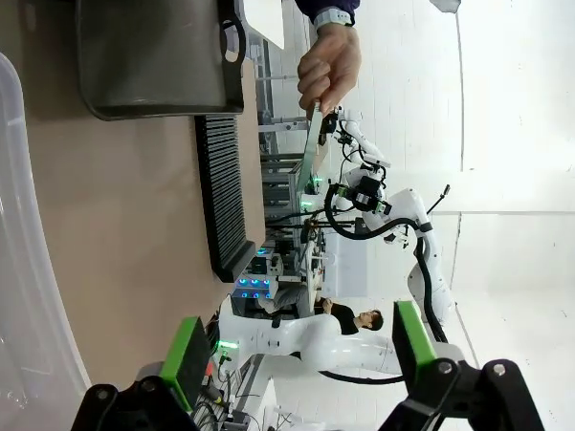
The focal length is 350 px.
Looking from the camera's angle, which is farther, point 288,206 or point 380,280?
point 380,280

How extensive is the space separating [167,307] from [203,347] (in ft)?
1.532

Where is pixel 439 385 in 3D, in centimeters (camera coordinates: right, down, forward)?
(4.4, 4.9, 8.5)

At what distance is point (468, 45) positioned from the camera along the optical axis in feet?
11.422

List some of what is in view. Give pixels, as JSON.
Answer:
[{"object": "held PCB", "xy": [309, 155]}]

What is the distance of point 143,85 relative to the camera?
1.366 ft

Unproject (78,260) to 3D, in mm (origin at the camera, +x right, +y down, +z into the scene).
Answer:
(-243, 52, 352)

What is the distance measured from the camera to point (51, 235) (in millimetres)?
309

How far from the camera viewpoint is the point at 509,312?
390.2cm

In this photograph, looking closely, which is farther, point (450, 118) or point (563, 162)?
point (450, 118)

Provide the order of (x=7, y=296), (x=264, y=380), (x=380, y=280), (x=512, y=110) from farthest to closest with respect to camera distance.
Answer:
(x=380, y=280), (x=512, y=110), (x=264, y=380), (x=7, y=296)

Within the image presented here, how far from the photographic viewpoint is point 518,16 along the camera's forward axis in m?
3.151

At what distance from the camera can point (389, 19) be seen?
360.9 cm

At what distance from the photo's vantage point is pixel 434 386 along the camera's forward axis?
8.6 cm

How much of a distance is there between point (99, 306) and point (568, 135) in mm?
5163

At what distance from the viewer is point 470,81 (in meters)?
3.625

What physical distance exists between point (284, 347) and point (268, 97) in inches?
134.35

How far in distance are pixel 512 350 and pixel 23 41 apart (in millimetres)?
4645
